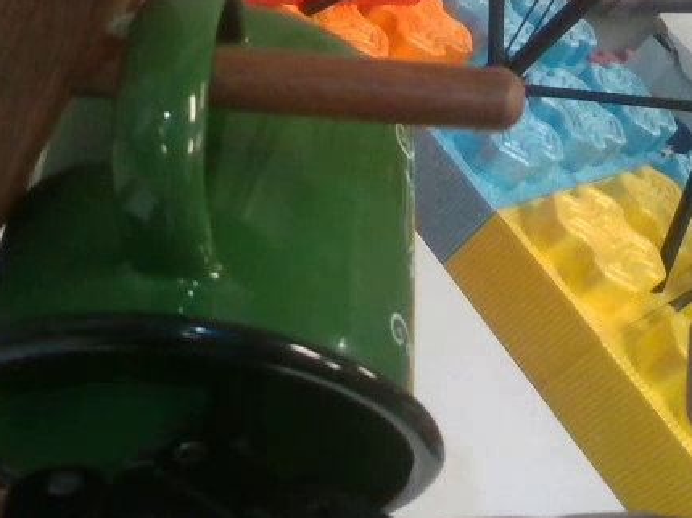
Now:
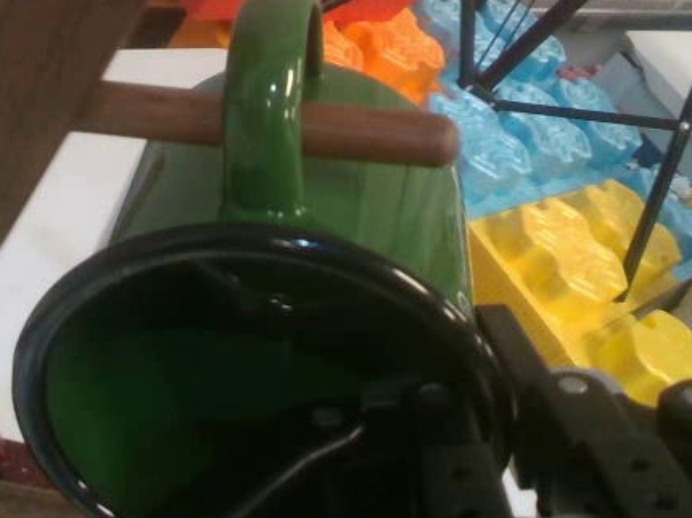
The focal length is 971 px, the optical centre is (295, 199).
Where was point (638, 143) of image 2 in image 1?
[673, 129]
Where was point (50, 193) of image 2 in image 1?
hidden
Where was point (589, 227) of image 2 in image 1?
[625, 215]
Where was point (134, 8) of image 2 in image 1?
out of view
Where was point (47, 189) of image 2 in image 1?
hidden
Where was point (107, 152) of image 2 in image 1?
hidden
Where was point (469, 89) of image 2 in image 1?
hidden
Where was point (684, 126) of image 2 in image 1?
out of view
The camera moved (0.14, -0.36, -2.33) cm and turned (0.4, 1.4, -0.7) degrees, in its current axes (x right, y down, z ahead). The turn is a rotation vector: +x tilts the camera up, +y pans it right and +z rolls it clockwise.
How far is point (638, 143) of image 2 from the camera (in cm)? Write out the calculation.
In image 1: (673, 129)
Lens distortion: small
Corrected for the turn = (673, 129) rotated by (-0.4, -1.4, 0.7) degrees = (647, 141)
Parallax in x = 647 - 638 = 9 px, too small to triangulate
Estimated depth: about 118.4 cm
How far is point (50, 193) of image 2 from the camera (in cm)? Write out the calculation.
In image 1: hidden, so can't triangulate
Estimated depth: about 52.3 cm
